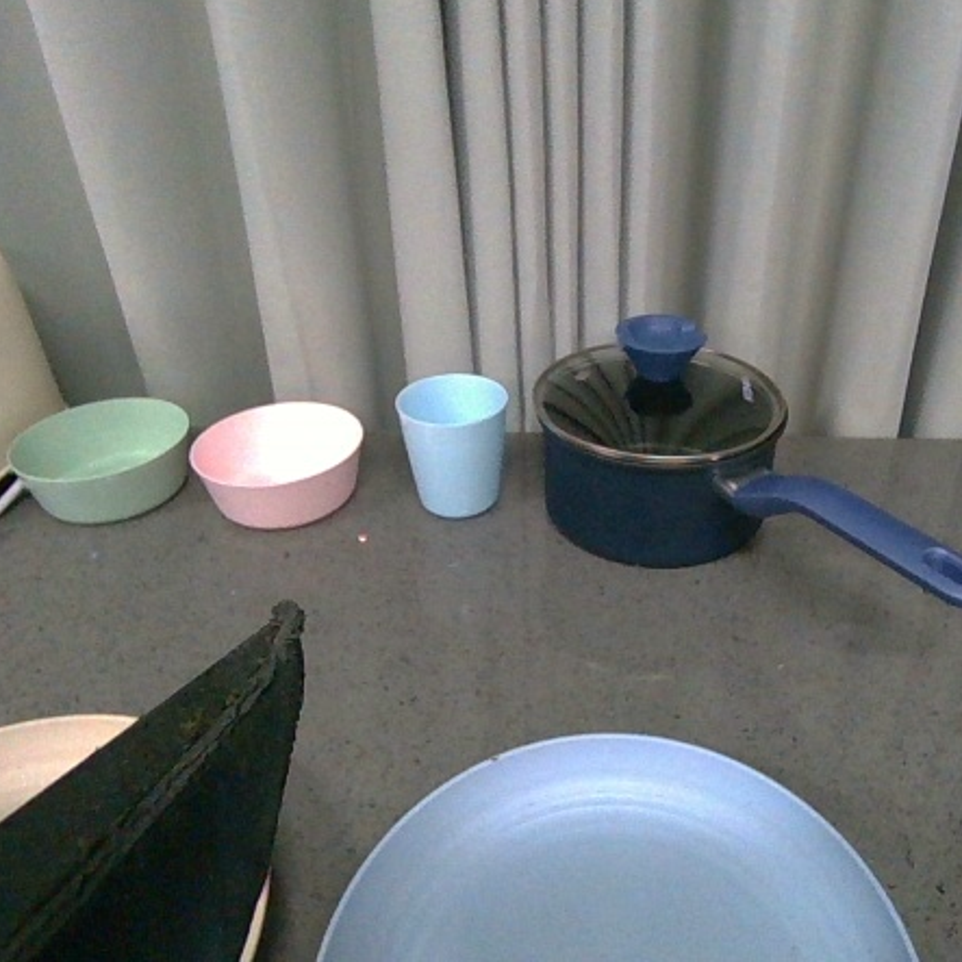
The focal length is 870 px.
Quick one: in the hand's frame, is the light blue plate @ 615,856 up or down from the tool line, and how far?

down by 0.27 meters

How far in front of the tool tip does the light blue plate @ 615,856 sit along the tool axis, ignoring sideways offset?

0.16 meters

